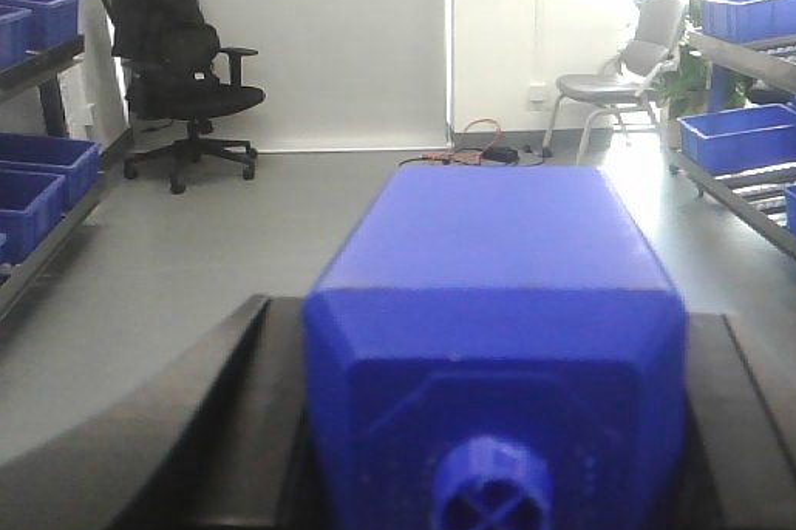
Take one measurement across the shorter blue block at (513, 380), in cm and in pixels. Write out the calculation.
Actual span ≈ 3.9 cm
Edge pixels: (306, 380), (683, 380)
Span in the image = 683 − 306 = 377 px
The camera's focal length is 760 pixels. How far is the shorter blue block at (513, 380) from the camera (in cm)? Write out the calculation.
Depth = focal length × actual span / span in the image = 760 × 3.9 / 377 = 7.9 cm
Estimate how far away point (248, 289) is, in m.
2.42
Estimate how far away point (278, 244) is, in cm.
274.7
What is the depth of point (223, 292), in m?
2.40
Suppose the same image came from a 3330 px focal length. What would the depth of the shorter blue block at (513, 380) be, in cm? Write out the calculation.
Depth = focal length × actual span / span in the image = 3330 × 3.9 / 377 = 34.4 cm
